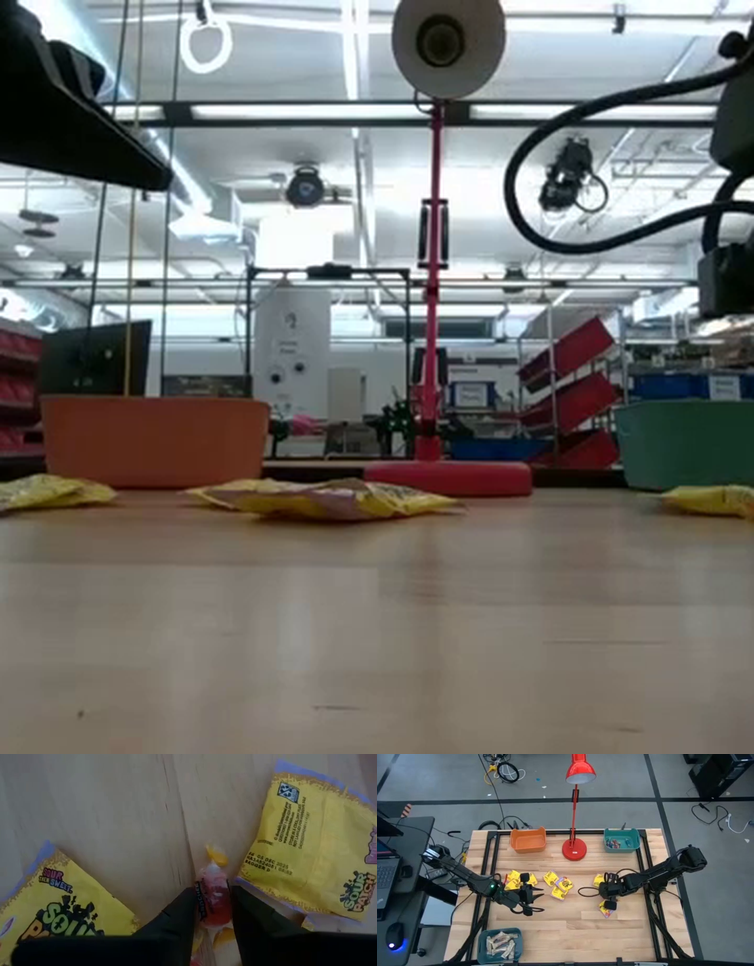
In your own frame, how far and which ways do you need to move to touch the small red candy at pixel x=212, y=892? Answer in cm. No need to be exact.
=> 0 centimetres right / 1 centimetre up / 1 centimetre back
